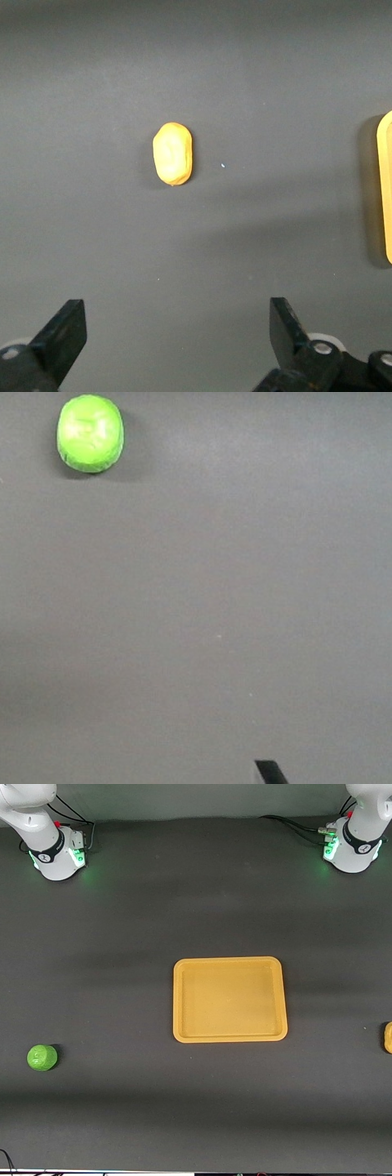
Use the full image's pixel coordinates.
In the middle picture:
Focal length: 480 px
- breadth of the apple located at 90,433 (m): 0.068
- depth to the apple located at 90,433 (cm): 46.0
